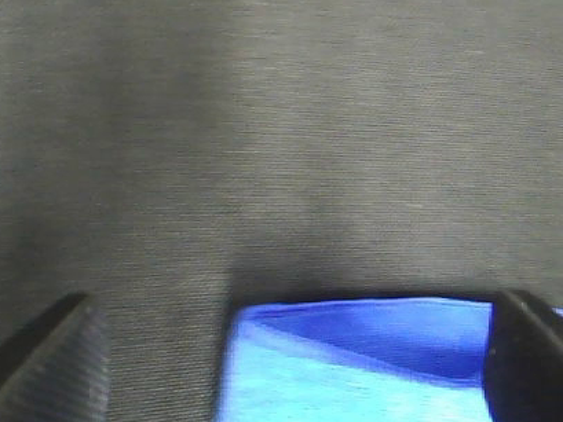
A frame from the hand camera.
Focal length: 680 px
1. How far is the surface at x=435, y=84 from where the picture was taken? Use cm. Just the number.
29
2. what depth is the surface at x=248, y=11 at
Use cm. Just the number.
26
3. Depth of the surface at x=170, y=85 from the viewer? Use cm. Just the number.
25
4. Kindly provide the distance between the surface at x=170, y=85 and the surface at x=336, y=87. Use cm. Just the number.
7
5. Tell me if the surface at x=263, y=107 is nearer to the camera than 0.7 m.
yes
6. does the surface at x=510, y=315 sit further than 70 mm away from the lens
yes
